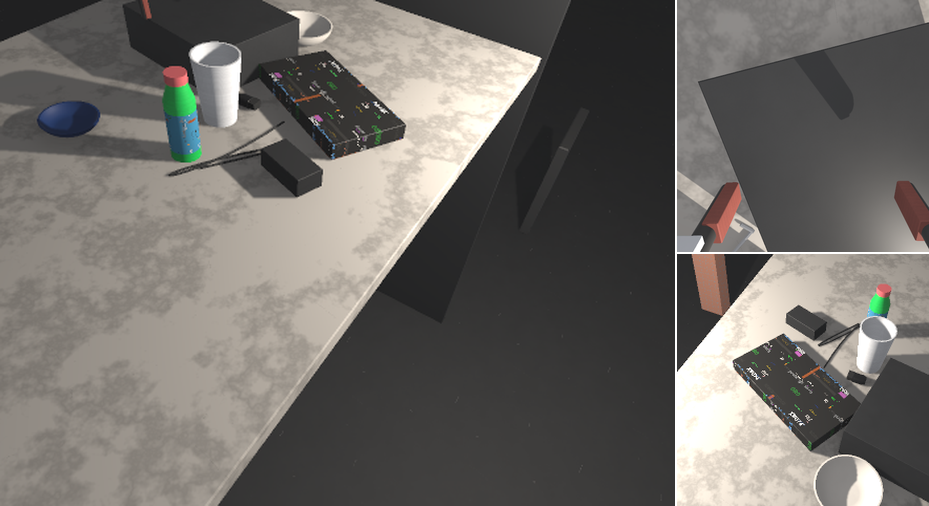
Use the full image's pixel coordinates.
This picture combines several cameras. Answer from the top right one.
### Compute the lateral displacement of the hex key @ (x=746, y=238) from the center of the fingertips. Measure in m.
Left 0.083 meters

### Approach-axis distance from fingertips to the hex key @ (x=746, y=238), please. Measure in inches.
Around 2.5 inches

